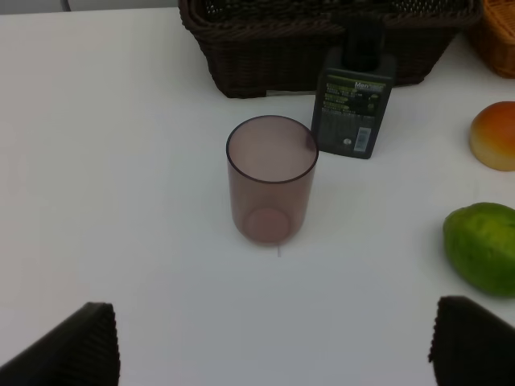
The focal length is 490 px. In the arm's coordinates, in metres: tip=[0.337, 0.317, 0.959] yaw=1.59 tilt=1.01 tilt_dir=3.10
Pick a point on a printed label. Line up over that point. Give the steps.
Printed label: pixel (354, 108)
Where the gripper would land: below the picture
Offset right in the picture ≈ 0.100 m
Offset up in the picture ≈ 0.263 m
Picture right, in the arm's axes = (cos(yaw), sin(yaw)) = (cos(1.59), sin(1.59)) = (-0.019, 1.000)
Picture up, in the arm's axes = (-sin(yaw), cos(yaw)) = (-1.000, -0.019)
Move = offset right · picture right + offset up · picture up = 0.100 · (-0.019, 1.000) + 0.263 · (-1.000, -0.019) = (-0.265, 0.095) m
New position = tip + move = (0.337, 0.317) + (-0.265, 0.095) = (0.072, 0.412) m
Length of the move = √((-0.265)² + 0.095²) = 0.282 m
Lined up to begin with (within 0.02 m)? 0.282 ≥ 0.02, so no
